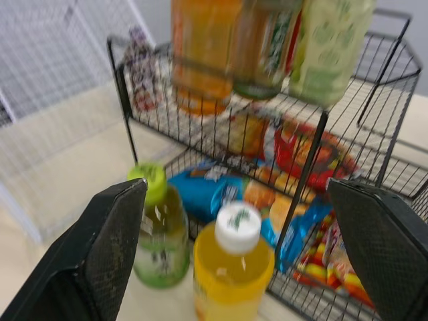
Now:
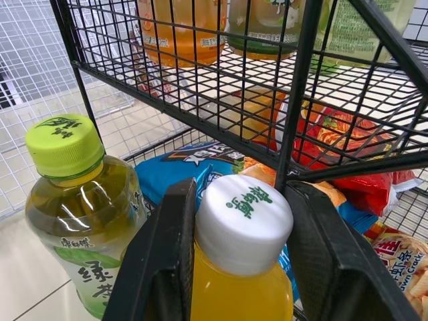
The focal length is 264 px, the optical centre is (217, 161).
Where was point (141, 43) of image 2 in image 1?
[175, 99]
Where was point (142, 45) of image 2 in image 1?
[175, 100]
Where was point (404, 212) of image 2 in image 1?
hidden
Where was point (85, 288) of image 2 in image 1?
[158, 269]
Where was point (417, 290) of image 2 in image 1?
hidden
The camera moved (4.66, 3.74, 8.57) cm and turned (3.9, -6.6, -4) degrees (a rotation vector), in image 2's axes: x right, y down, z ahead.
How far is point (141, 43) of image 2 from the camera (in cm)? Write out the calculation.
Match in image 1: (175, 99)
Lens distortion: small
Without the rotation = (175, 99) rotated by (-3.9, 6.6, 4) degrees = (210, 117)
Disparity in y = 117 - 43 = 74 px
Pixels from centre = 117 - 161 = -44 px
Depth = (focal length * move down - pixels from centre * move ahead) / disparity = (264 * 3.74 - (-44) * 8.57) / 74 = (987.36 - (-377.08)) / 74 = 1364.44 / 74 = 18.4 cm
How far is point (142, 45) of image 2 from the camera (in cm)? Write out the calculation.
Match in image 1: (175, 100)
Lens distortion: small
Without the rotation = (175, 100) rotated by (-3.9, 6.6, 4) degrees = (210, 118)
Disparity in y = 118 - 45 = 73 px
Pixels from centre = 118 - 161 = -43 px
Depth = (focal length * move down - pixels from centre * move ahead) / disparity = (264 * 3.74 - (-43) * 8.57) / 73 = (987.36 - (-368.51)) / 73 = 1355.87 / 73 = 18.6 cm
